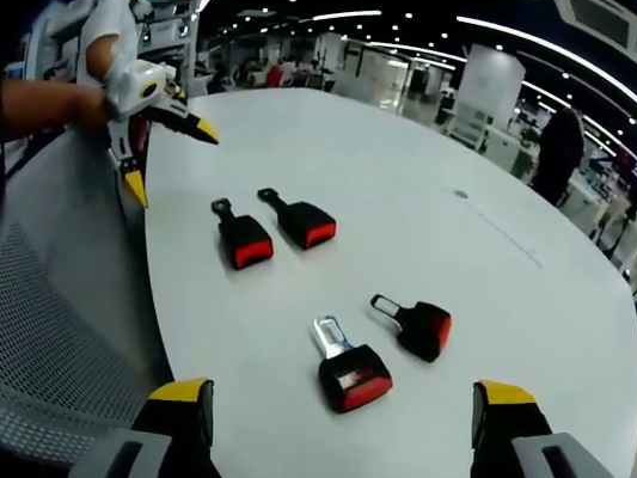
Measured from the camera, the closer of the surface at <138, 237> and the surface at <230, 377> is the surface at <230, 377>.
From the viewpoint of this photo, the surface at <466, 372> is 204 millimetres away.
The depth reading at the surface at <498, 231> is 431 millimetres.
